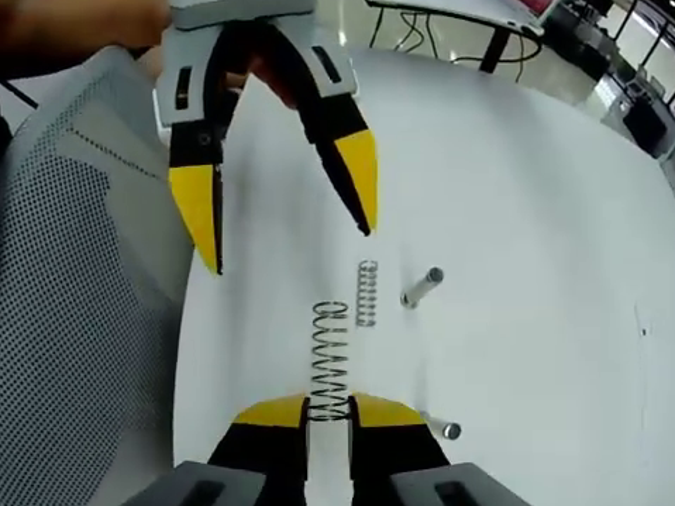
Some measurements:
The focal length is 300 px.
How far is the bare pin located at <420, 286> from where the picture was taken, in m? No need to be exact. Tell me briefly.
Around 0.21 m.
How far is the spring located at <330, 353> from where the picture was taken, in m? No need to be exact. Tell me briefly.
Around 0.22 m.
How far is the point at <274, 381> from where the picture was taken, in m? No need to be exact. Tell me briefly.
Around 0.21 m.
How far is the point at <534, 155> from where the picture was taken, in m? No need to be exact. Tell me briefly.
Around 0.35 m.
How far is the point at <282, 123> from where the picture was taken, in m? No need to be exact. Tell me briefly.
Around 0.32 m.
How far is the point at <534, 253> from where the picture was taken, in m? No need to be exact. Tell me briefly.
Around 0.28 m.
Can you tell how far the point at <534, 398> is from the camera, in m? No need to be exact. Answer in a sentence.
The camera is 0.21 m from the point at <534, 398>.
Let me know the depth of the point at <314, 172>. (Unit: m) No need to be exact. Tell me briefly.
Estimated at 0.29 m.
